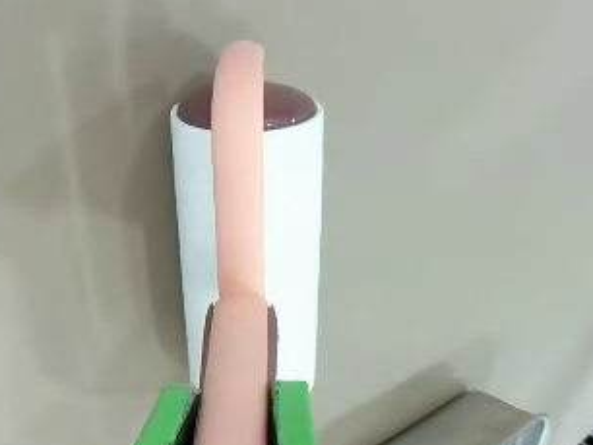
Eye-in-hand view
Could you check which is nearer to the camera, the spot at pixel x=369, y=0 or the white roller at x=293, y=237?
The white roller at x=293, y=237 is closer to the camera.
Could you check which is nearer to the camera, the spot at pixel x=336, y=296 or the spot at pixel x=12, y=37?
The spot at pixel x=12, y=37 is closer to the camera.
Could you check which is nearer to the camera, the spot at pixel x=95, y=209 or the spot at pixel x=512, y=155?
The spot at pixel x=95, y=209 is closer to the camera.
